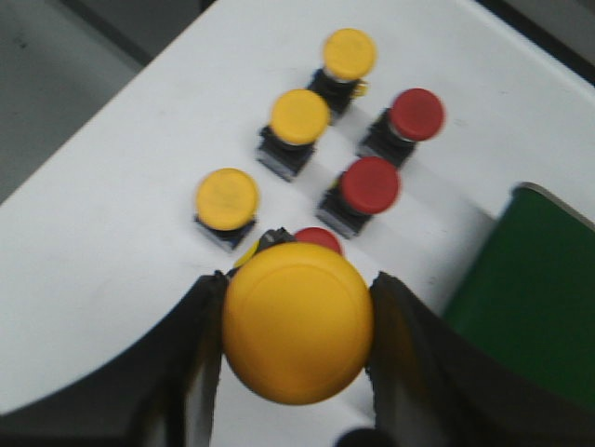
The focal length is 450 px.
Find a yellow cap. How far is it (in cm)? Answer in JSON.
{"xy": [300, 115], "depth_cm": 28.8}
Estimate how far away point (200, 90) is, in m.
0.365
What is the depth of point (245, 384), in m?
0.115
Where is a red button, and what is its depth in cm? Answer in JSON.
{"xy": [416, 114], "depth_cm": 30.1}
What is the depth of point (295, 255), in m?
0.117
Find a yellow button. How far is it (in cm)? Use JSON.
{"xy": [298, 314], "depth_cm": 11.3}
